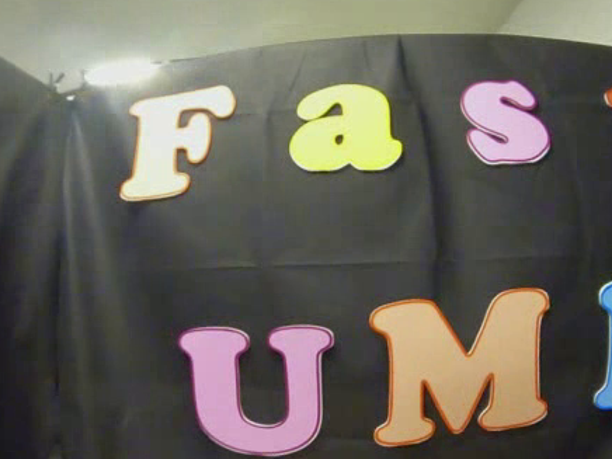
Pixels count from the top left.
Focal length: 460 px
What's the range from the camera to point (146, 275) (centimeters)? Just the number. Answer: 88.5
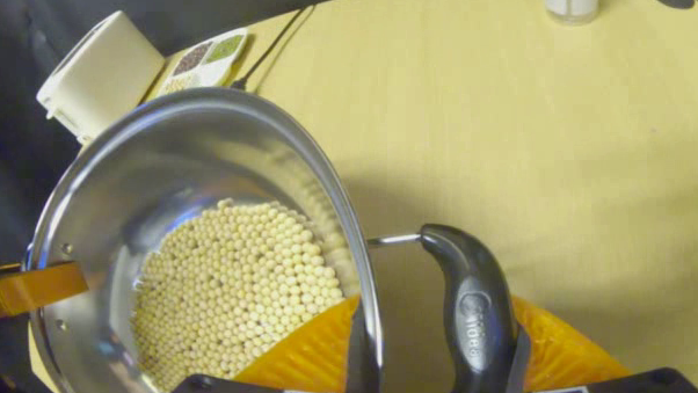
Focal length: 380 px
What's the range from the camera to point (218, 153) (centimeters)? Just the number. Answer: 22.2
